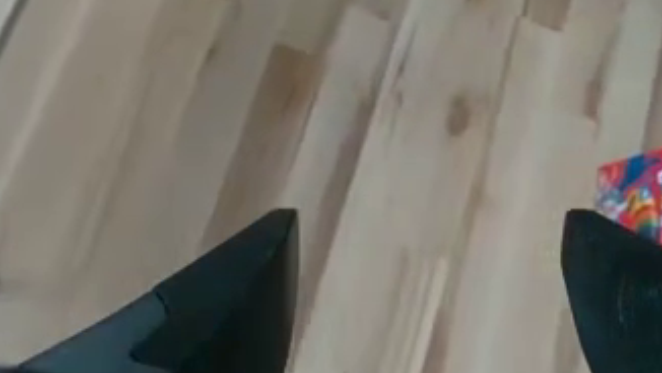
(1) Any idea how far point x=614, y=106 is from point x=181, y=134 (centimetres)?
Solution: 34.6
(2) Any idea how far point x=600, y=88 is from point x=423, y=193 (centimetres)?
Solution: 17.9
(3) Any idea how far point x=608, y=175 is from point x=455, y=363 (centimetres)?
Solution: 18.7
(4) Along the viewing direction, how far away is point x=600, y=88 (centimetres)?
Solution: 52.8
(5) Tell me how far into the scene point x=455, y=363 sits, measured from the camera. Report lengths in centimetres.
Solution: 48.4
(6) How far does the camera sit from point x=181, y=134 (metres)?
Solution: 0.479
